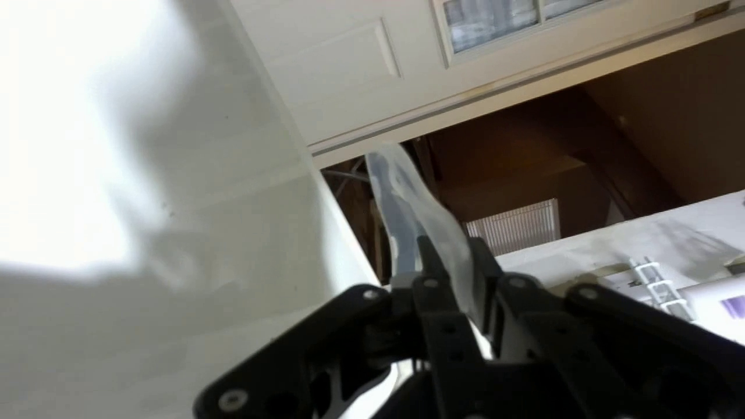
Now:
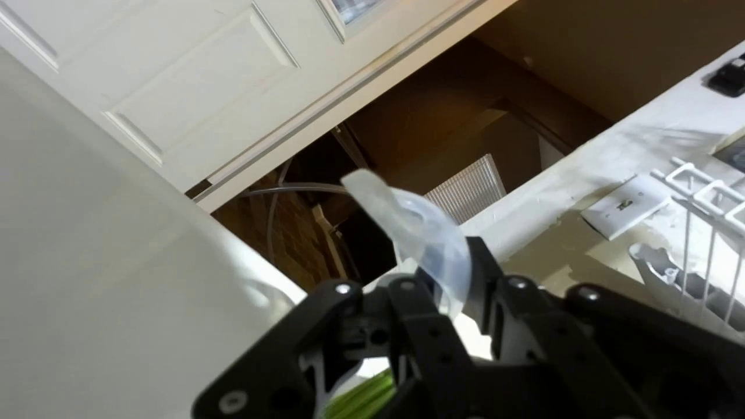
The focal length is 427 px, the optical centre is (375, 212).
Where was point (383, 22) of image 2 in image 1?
[487, 60]
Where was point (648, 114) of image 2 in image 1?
[687, 214]
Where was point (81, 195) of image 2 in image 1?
[293, 178]
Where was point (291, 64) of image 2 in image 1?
[396, 74]
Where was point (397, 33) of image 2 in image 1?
[496, 72]
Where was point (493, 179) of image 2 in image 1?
[551, 224]
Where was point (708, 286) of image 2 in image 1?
hidden
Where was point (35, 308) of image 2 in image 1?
[280, 227]
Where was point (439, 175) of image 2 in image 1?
[499, 204]
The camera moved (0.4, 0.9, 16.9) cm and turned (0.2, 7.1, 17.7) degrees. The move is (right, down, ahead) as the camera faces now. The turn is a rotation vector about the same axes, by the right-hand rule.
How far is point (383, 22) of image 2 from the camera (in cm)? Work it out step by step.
In image 1: (487, 60)
Lens distortion: small
Without the rotation = (487, 60) rotated by (-0.2, -7.1, -17.7) degrees = (383, 46)
Parallax in y = 46 − 22 = 24 px
Pixels from centre = 46 − 212 = -166 px
Depth = (focal length × move down − pixels from centre × move ahead) / parallax = (427 × 0.9 − (-166) × 16.9) / 24 = (384.3 − (-2805.4)) / 24 = 3189.7 / 24 = 132.9 cm
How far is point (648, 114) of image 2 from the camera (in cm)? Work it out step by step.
In image 1: (687, 214)
Lens distortion: small
Without the rotation = (687, 214) rotated by (-0.2, -7.1, -17.7) degrees = (600, 135)
Parallax in x = 600 − 648 = -48 px
Pixels from centre = 600 − 375 = 225 px
Depth = (focal length × move right − pixels from centre × move ahead) / parallax = (427 × 0.4 − 225 × 16.9) / (-48) = (170.8 − 3802.5) / (-48) = -3631.7 / (-48) = 75.7 cm
